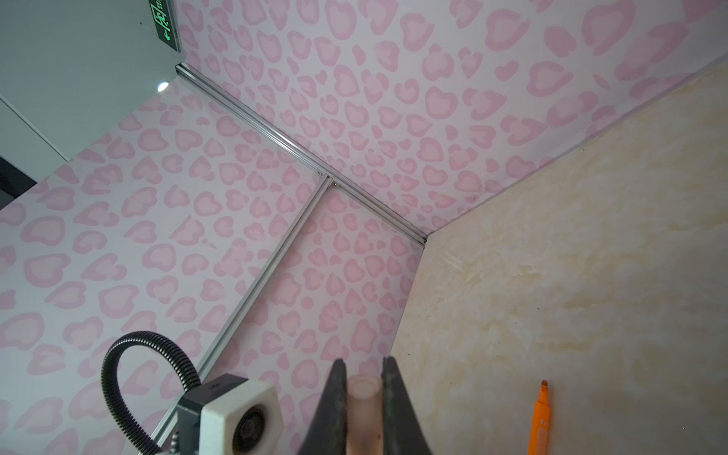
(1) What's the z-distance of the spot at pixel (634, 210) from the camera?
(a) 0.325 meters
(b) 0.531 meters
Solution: (a)
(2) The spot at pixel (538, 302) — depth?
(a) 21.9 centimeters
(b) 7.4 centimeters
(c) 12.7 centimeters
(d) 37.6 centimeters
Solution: (d)
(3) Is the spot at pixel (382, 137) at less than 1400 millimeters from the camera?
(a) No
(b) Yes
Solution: (b)
